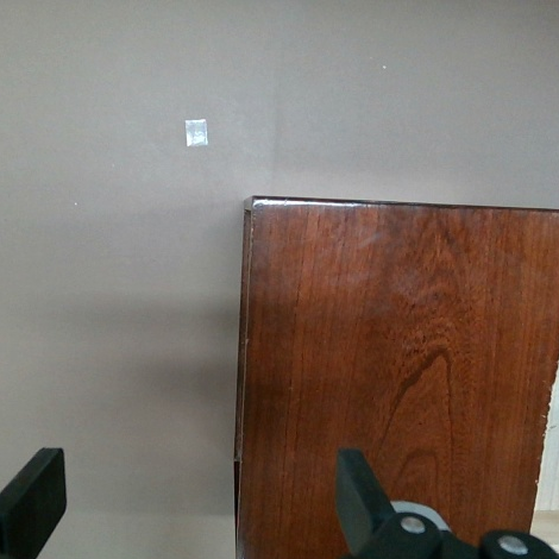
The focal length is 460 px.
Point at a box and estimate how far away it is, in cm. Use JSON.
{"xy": [404, 381], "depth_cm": 37.1}
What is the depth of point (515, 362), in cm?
37.0
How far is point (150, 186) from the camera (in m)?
0.545
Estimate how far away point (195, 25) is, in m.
0.515
